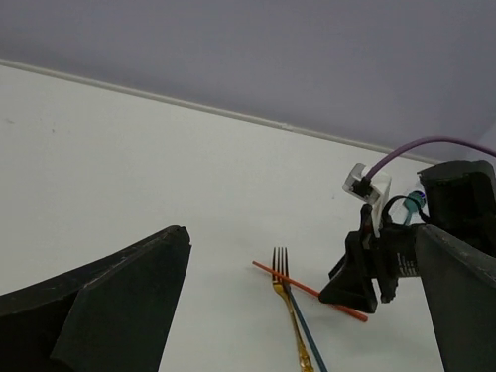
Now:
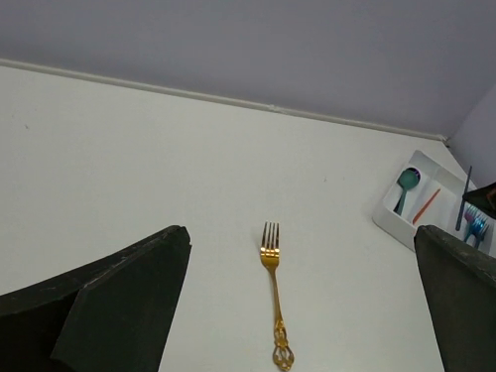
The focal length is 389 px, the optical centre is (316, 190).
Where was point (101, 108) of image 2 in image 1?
[120, 117]
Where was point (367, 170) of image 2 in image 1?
hidden
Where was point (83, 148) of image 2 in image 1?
[101, 153]
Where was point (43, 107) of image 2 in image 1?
[65, 113]
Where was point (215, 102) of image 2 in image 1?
[228, 117]
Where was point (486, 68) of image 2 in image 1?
[492, 98]
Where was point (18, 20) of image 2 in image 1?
[49, 30]
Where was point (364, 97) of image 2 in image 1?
[372, 120]
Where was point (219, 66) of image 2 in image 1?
[235, 83]
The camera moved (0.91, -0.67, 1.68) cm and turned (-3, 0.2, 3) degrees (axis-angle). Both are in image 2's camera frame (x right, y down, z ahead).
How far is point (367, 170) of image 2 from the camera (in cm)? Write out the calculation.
Match in image 1: hidden, so can't triangulate
Depth by eye ≈ 81.2 cm
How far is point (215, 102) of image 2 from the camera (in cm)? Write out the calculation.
Match in image 1: (228, 117)
Lens distortion: small
Corrected for the turn = (228, 117) rotated by (3, -0.2, -3) degrees = (221, 100)
Parallax in x = 221 - 215 = 6 px, too small to triangulate
Depth by eye ≈ 76.4 cm
